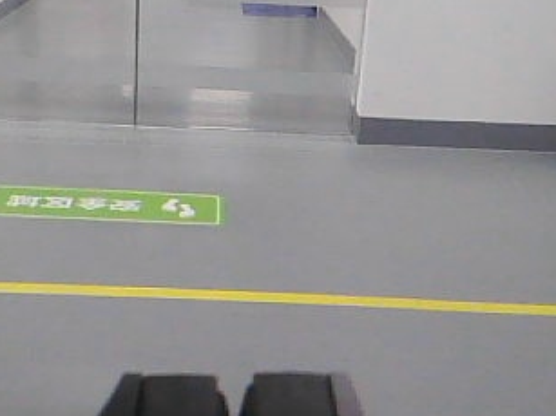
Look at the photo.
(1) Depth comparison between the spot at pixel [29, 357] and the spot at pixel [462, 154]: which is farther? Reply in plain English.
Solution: Looks like the spot at pixel [462, 154].
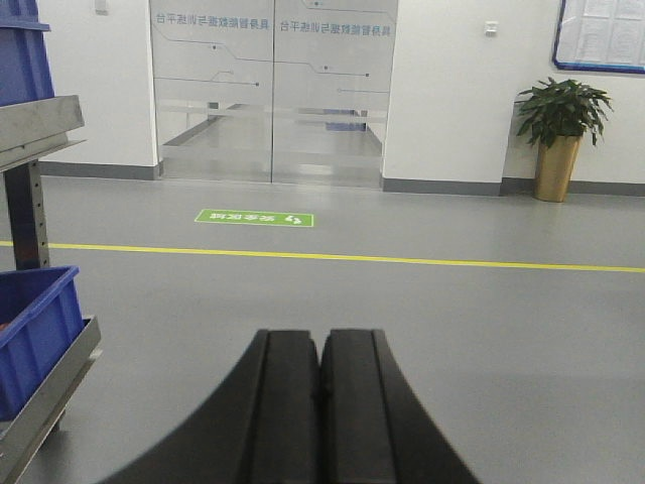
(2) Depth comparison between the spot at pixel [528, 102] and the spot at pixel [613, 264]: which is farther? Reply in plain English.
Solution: Looks like the spot at pixel [528, 102].
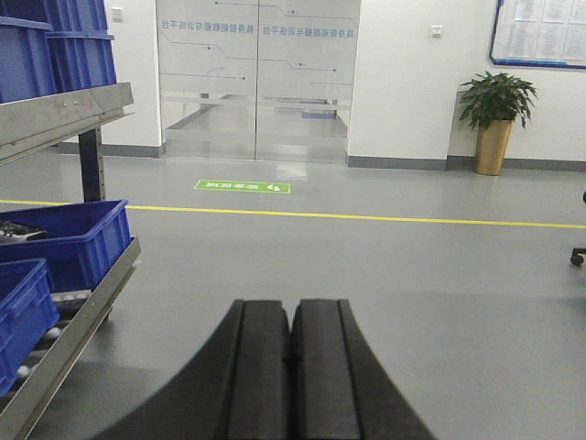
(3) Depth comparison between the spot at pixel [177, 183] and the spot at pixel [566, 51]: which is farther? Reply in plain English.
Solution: Looks like the spot at pixel [566, 51].
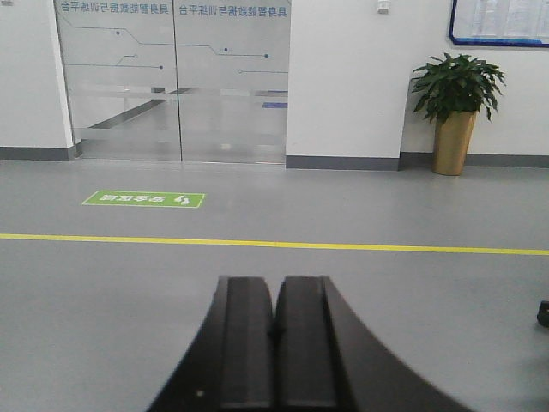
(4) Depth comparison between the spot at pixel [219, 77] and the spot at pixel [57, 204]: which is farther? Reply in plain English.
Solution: Looks like the spot at pixel [219, 77].
